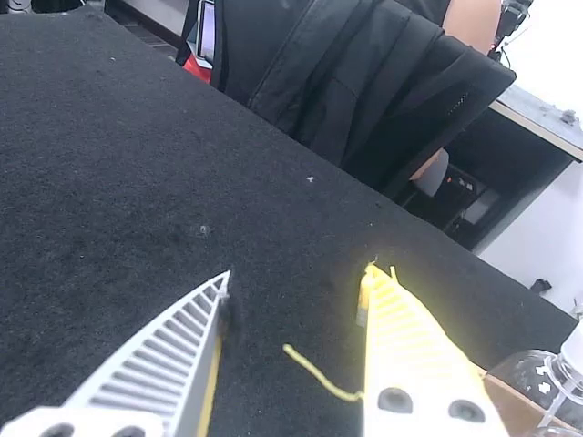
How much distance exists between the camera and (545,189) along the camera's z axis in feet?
5.343

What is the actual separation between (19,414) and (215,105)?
35.4cm

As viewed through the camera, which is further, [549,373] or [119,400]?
[549,373]

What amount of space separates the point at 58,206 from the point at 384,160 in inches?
17.96

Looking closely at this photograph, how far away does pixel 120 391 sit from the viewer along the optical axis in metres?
0.079

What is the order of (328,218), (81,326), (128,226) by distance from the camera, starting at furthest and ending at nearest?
(328,218), (128,226), (81,326)

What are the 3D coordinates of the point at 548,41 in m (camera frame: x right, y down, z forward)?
(1.218, -0.781, 1.880)

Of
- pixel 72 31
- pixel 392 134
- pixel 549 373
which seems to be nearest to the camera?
pixel 549 373

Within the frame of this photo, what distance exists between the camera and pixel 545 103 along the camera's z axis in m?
1.960

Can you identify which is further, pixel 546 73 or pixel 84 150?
pixel 546 73

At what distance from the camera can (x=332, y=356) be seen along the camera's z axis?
0.264 metres

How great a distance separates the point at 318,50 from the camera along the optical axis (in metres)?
0.530

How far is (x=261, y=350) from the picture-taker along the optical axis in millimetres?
245

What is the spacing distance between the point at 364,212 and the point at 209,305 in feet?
1.064

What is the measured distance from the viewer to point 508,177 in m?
1.695

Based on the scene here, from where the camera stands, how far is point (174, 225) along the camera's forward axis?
0.294 m

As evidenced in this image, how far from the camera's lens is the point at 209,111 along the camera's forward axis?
0.443 metres

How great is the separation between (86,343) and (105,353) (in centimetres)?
1.0

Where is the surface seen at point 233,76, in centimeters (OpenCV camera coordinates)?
(-7.2, -20.9, 63.5)

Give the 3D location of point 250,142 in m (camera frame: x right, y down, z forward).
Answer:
(-0.032, -0.074, 0.429)

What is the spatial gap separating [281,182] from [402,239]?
0.429 feet

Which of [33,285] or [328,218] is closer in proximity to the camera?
[33,285]

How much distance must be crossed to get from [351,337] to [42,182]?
23.0cm
